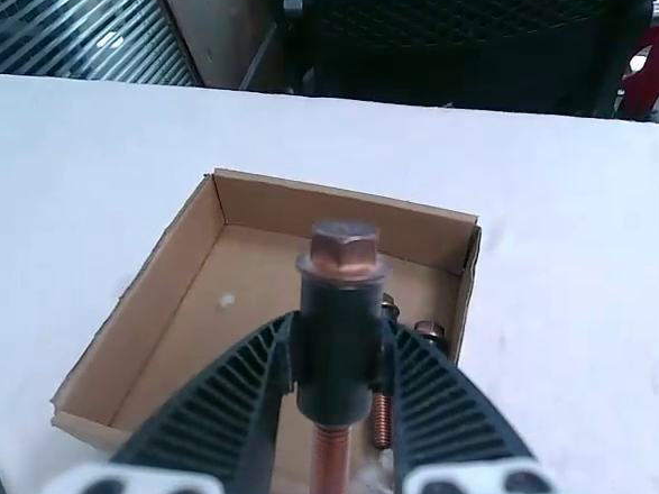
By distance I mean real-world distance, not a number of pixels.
From pixel 333,193 to pixel 166,355 it is 123mm.
The segment joining pixel 437,285 and pixel 167,280 has a length of 146mm.
Pixel 167,280 is at a depth of 272mm.
From where the picture was taken, pixel 333,193 is about 278mm away.
As for pixel 450,455 and pixel 122,321, the farther away is pixel 122,321.
The camera depth at pixel 437,285 is 279mm.
